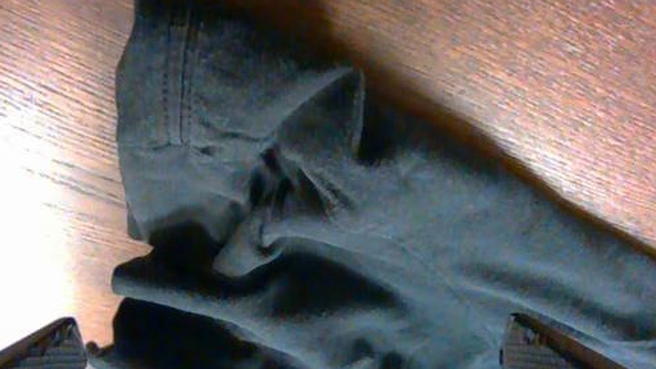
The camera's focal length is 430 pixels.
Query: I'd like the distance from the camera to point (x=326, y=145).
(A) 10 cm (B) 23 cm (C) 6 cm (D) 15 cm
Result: (D) 15 cm
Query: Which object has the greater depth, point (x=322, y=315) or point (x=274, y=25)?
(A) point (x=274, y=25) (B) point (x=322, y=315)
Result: (B) point (x=322, y=315)
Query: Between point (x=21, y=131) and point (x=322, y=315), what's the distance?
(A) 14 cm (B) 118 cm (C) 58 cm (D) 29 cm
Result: (A) 14 cm
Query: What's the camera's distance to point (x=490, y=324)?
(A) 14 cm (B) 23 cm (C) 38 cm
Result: (B) 23 cm
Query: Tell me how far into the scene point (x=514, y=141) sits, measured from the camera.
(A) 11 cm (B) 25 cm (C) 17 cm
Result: (C) 17 cm
